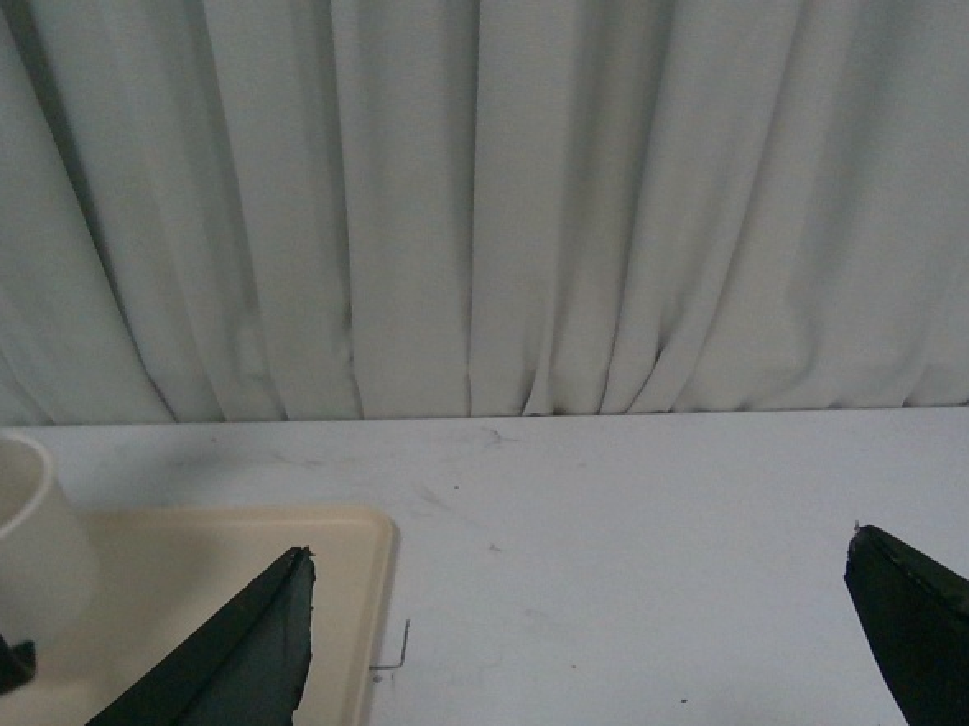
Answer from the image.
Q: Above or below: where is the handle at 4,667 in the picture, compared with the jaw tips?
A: Below
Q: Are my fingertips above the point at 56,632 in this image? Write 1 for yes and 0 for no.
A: 1
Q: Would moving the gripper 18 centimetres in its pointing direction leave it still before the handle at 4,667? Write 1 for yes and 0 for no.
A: 0
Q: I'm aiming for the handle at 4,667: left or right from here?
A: Left
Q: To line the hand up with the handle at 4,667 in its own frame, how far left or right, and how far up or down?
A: 22.3 centimetres to the left, 17.0 centimetres down
